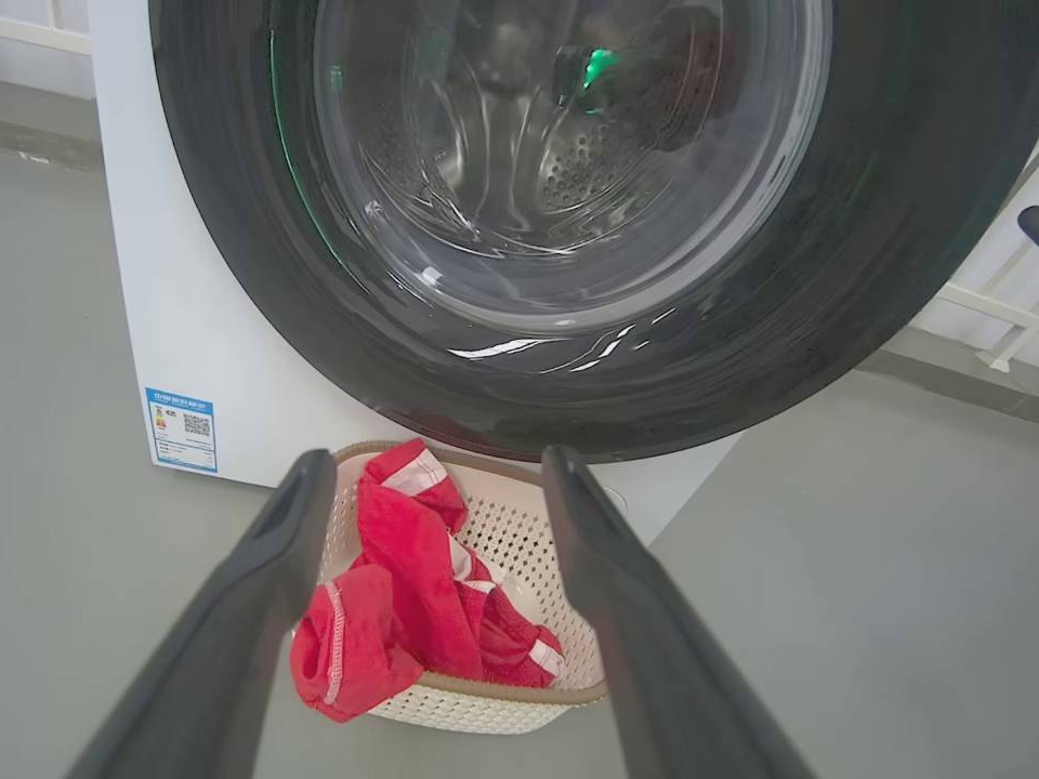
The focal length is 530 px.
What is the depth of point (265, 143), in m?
0.361
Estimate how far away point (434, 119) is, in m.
0.389
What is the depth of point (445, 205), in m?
0.424
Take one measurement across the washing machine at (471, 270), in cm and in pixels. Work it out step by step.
Physical size ≈ 60.2 cm
Edges: (121, 270), (952, 270)
Size in the image = 952 - 121 = 831 px
